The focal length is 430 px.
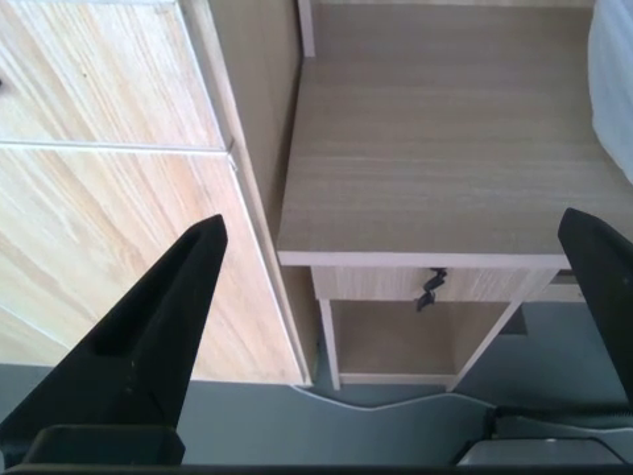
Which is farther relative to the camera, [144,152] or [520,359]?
[520,359]

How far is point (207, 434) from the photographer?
3.334 ft

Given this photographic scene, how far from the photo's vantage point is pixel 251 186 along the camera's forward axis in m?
0.429

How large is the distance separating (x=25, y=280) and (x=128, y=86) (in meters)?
0.447

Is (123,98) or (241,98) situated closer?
(123,98)

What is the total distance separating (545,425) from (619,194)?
2.436 ft

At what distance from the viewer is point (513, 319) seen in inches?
44.21

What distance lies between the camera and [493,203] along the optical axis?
465 mm

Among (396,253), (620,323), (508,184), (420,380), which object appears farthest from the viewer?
(420,380)

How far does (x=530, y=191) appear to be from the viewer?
0.472 metres

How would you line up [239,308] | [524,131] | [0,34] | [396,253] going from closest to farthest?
[0,34]
[396,253]
[524,131]
[239,308]

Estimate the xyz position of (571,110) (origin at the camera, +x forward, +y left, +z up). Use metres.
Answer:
(0.544, -0.334, 0.167)

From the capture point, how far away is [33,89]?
341 mm

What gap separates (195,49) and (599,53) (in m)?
0.472

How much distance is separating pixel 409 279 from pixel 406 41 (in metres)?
0.367

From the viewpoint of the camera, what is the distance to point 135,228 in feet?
1.606

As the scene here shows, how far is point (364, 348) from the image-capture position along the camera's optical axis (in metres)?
0.988

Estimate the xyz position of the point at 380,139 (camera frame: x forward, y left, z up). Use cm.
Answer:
(52.8, -7.9, 11.9)

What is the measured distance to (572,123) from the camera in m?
0.531

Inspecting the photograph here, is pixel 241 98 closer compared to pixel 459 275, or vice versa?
pixel 241 98

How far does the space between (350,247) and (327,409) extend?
70.9cm

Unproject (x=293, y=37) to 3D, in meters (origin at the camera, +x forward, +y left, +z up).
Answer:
(0.573, 0.029, 0.260)

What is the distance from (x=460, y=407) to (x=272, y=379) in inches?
17.91
